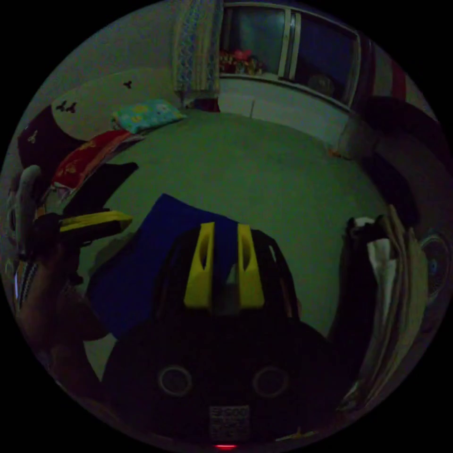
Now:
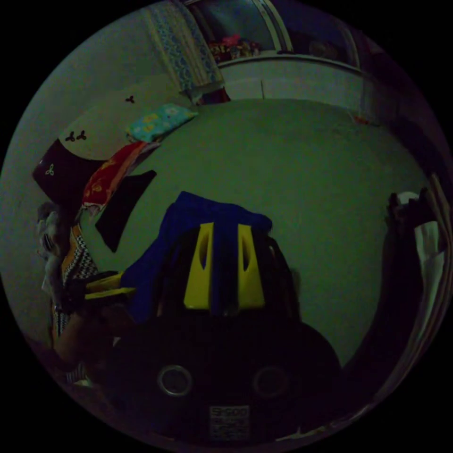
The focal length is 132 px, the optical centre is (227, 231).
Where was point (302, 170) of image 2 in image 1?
[276, 192]
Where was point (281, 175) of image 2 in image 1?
[258, 194]
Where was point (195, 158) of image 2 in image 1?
[179, 161]
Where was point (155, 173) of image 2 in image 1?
[136, 167]
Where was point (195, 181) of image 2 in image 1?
[177, 184]
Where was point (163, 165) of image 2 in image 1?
[144, 161]
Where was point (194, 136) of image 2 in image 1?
[179, 139]
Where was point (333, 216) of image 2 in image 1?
[298, 234]
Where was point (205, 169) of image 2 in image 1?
[188, 174]
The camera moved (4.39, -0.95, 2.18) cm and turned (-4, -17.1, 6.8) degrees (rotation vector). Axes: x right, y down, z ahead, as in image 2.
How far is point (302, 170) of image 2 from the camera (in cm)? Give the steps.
Match in image 1: (276, 192)
Lens distortion: too large to triangulate
Depth by eye ≈ 29.6 cm
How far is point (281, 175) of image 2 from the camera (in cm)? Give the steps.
Match in image 1: (258, 194)
Lens distortion: too large to triangulate
Depth by eye ≈ 30.3 cm
